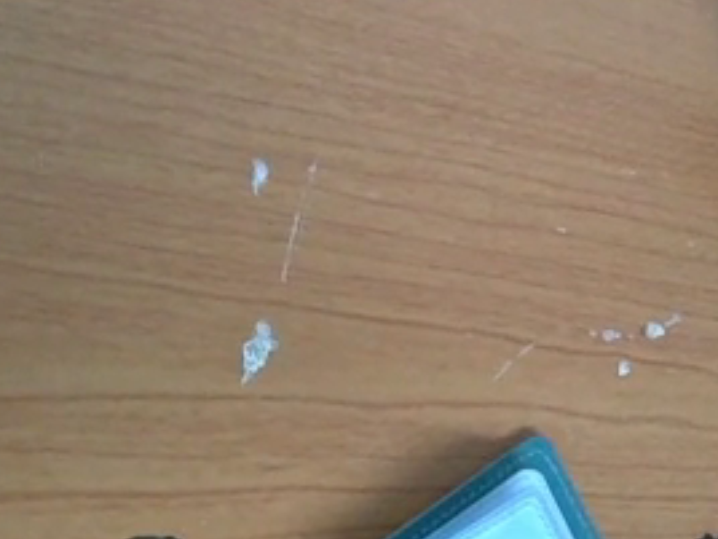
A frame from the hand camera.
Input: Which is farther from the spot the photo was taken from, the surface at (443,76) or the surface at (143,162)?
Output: The surface at (443,76).
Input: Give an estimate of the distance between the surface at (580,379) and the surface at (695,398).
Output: 1.6 in.
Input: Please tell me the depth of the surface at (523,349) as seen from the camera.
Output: 9.9 in.
